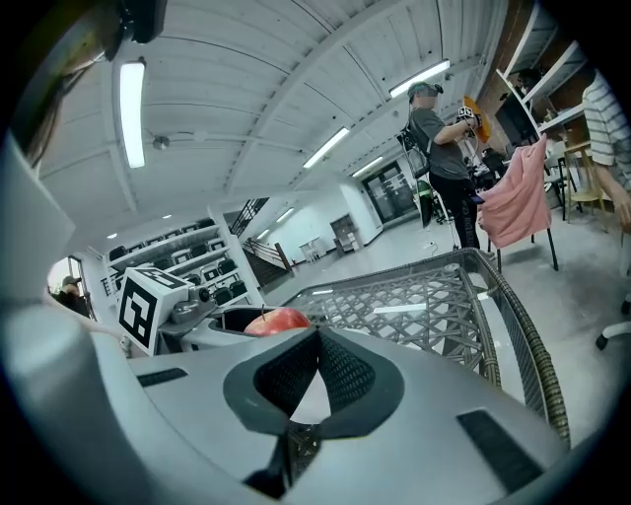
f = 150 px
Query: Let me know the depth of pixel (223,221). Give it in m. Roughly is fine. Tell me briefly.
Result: The depth of pixel (223,221) is 2.7 metres.
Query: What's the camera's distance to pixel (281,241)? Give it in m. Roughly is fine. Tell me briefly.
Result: From the lens, pixel (281,241) is about 5.3 metres away.
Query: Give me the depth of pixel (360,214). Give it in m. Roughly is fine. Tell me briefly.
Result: Pixel (360,214) appears at a camera distance of 4.8 metres.
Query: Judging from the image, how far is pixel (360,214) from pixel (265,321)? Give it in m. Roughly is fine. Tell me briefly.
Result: The real-world distance between pixel (360,214) and pixel (265,321) is approximately 5.1 metres.
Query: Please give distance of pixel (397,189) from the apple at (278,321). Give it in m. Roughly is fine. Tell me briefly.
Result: Pixel (397,189) and the apple at (278,321) are 6.0 metres apart.
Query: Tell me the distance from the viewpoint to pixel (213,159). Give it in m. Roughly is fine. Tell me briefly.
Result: From the lens, pixel (213,159) is about 2.0 metres away.
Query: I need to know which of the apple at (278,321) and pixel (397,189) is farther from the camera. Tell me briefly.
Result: Of the apple at (278,321) and pixel (397,189), the one sitting further away is pixel (397,189).
